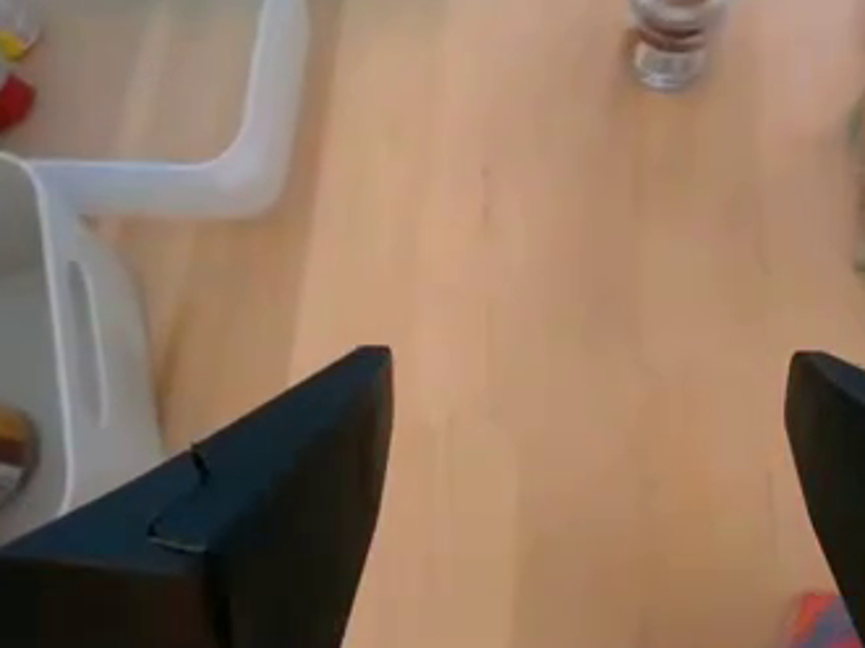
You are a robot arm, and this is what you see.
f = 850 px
Q1. need to line up on the small jar at (678, 9), how much each way
Options: right: 0.054m, down: 0.027m | right: 0.054m, up: 0.027m | left: 0.054m, down: 0.027m | left: 0.054m, up: 0.027m
A1. right: 0.054m, up: 0.027m

Q2. how far ahead along the gripper direction is the small jar at (678, 9)
Options: 0.436m | 0.239m
A2. 0.239m

